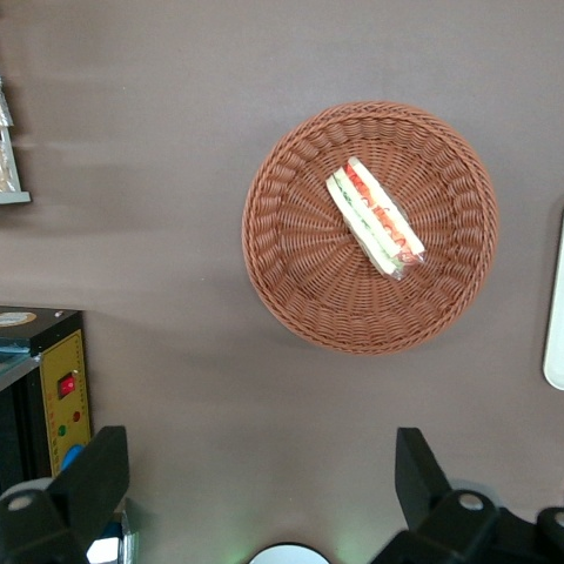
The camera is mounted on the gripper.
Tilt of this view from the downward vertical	14 deg
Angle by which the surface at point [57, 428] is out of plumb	0 deg
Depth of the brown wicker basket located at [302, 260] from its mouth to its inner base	0.05 m
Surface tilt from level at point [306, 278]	2 deg
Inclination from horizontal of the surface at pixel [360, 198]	44 deg
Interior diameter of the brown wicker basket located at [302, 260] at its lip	0.28 m
